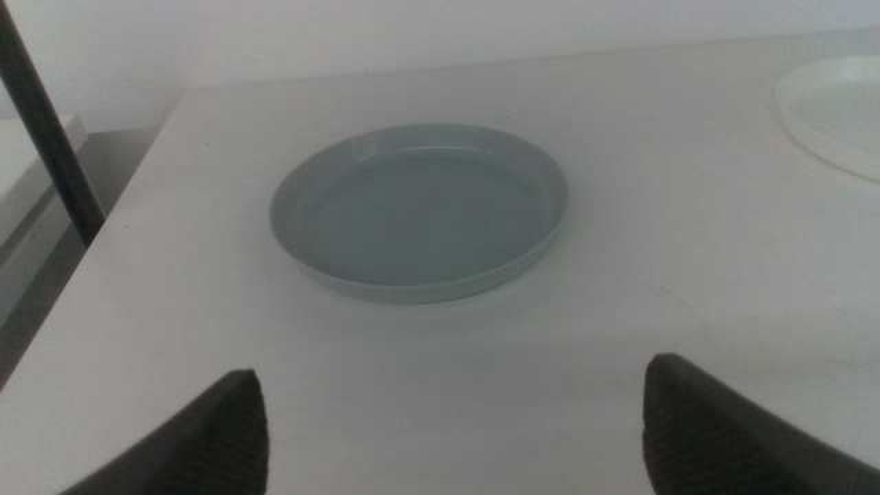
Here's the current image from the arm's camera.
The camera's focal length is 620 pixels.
> How far should the hand move laterally to line up with the dark bar near <22, 83>?
24.9 centimeters left.
> Along the gripper's pointing direction, how far is the fingertip plane from the dark bar near <22, 83>?
27.8 centimeters.
> in my own camera frame should I move up or down so I'm pointing straight at the dark bar near <22, 83>
Up.
